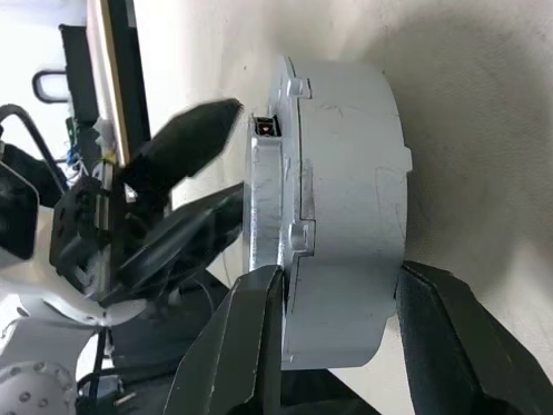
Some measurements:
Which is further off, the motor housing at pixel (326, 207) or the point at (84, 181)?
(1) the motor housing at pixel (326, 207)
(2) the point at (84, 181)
(2)
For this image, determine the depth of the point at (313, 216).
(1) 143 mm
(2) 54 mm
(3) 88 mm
(3)
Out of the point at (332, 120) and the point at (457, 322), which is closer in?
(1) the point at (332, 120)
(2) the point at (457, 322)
(2)
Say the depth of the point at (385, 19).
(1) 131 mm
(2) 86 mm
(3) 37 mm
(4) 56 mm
(1)
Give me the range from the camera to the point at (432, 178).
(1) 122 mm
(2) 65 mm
(1)
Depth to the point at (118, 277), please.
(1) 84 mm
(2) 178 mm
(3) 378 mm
(2)
